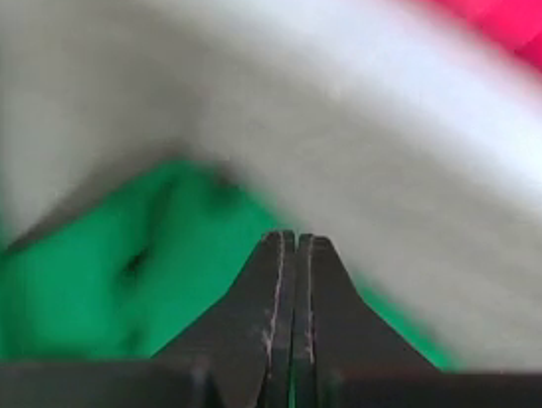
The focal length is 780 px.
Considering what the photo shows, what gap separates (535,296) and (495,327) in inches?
0.64

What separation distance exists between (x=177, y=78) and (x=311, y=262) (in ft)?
0.295

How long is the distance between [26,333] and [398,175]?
4.24 inches

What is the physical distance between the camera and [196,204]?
0.204m

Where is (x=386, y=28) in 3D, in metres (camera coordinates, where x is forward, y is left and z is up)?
(0.115, -0.018, 0.027)

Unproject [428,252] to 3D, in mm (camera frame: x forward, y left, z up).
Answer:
(230, -47, -14)

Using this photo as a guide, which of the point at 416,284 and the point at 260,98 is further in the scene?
the point at 416,284

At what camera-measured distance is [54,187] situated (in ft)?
0.653

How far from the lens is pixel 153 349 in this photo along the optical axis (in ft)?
0.652

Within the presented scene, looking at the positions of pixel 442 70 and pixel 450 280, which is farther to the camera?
pixel 450 280

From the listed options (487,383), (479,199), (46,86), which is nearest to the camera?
(487,383)

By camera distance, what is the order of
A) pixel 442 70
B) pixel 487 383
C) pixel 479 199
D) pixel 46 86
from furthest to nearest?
pixel 479 199 → pixel 46 86 → pixel 442 70 → pixel 487 383

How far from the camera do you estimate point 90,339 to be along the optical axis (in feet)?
0.645

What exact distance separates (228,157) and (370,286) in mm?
58

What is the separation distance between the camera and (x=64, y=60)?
192mm

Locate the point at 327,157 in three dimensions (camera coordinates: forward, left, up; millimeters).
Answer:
(215, -16, 13)

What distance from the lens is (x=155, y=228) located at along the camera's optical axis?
0.656 ft

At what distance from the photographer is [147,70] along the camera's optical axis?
0.646 feet

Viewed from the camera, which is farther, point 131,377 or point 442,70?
point 442,70

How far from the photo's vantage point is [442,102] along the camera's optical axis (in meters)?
0.118

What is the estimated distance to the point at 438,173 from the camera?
0.224 meters

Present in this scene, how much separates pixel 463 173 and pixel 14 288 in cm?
12.7

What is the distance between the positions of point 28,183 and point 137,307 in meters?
0.041
